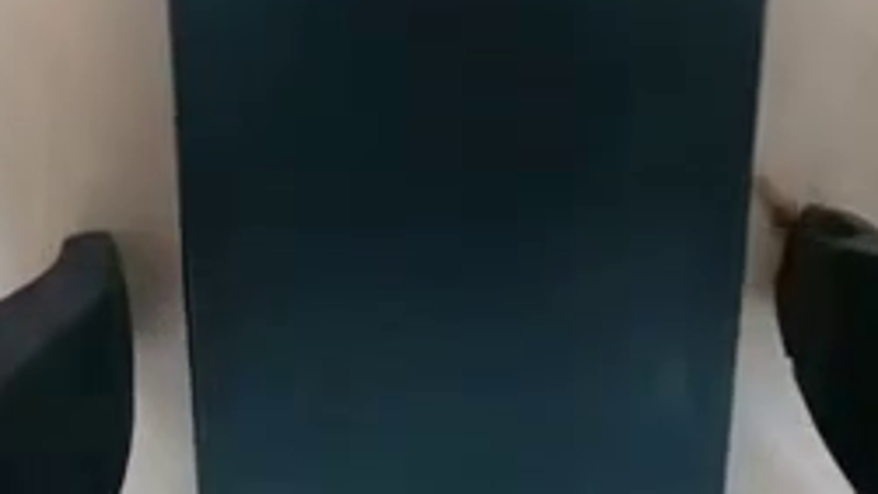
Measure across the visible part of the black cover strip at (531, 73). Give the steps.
True span ≈ 4.7 cm
Opposite edges: (176, 73), (757, 73)
Apparent span = 757 − 176 = 581 px
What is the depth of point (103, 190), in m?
0.104
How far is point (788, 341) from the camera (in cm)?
9.7
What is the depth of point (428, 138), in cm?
9.2
